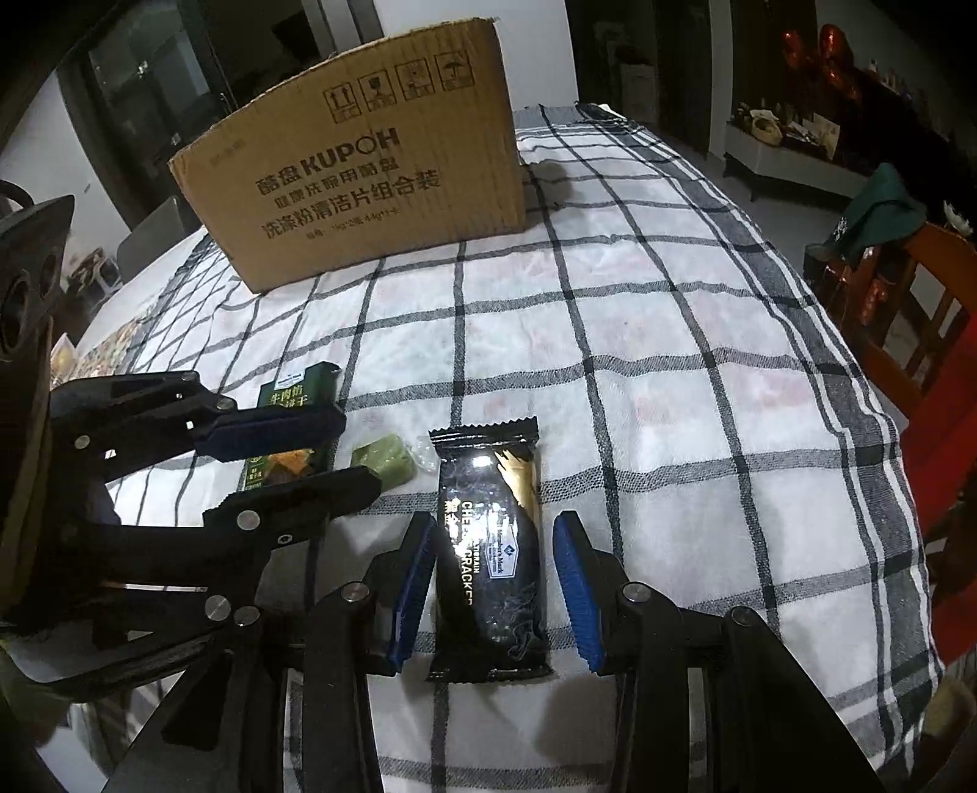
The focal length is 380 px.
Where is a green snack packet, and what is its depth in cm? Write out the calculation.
Position in the image: (388, 458)
Endpoints: (372, 442), (393, 487)
Apparent size = √((393 − 372)² + (487 − 442)²) = 50 px
Real size ≈ 2.1 cm
Depth = focal length × real size ÷ apparent size = 380 × 2.1 ÷ 50 = 16.0 cm
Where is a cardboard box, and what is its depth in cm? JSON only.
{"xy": [384, 150], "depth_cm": 17.1}
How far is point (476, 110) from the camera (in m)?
0.152
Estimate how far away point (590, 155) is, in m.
0.301
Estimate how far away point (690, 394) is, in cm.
14.6
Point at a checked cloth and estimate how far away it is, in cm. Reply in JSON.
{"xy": [720, 444], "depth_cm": 13.2}
